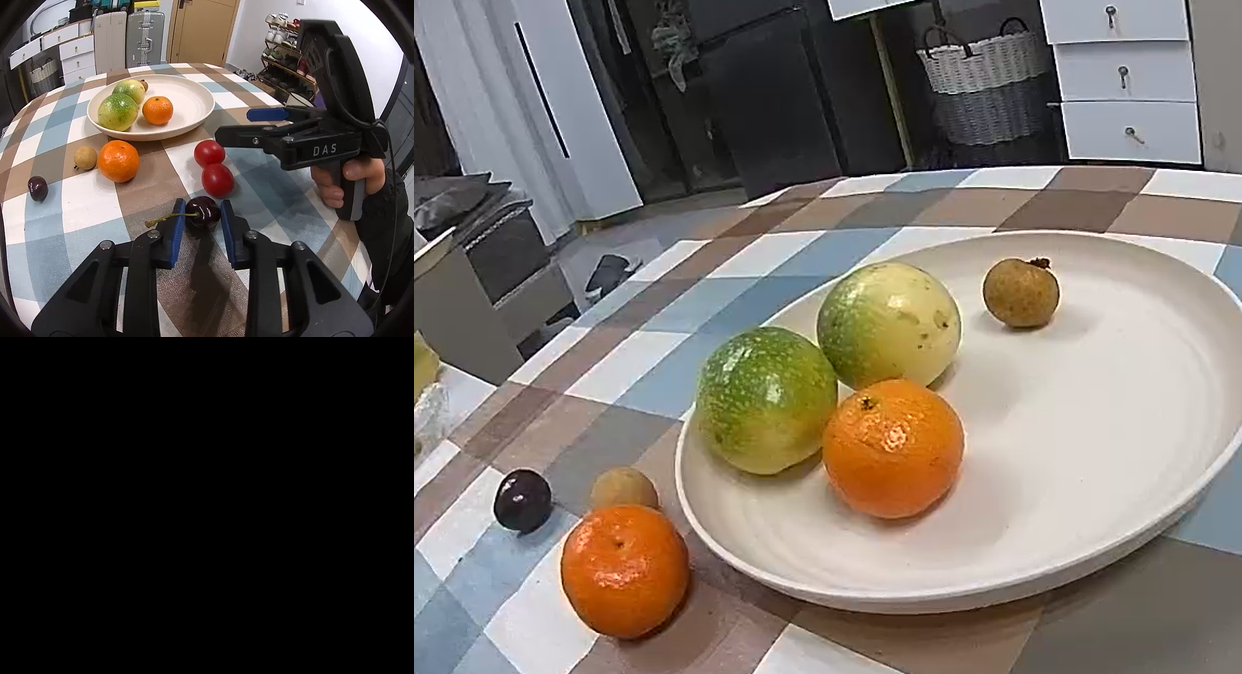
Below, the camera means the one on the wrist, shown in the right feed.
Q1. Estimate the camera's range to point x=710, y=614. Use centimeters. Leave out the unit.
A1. 20.5

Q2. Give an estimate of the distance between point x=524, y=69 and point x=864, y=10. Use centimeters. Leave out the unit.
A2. 227.9

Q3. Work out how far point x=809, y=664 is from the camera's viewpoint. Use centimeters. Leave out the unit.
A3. 17.4

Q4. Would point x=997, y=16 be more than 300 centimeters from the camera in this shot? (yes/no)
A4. no

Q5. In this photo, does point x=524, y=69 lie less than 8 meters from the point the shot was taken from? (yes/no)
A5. yes

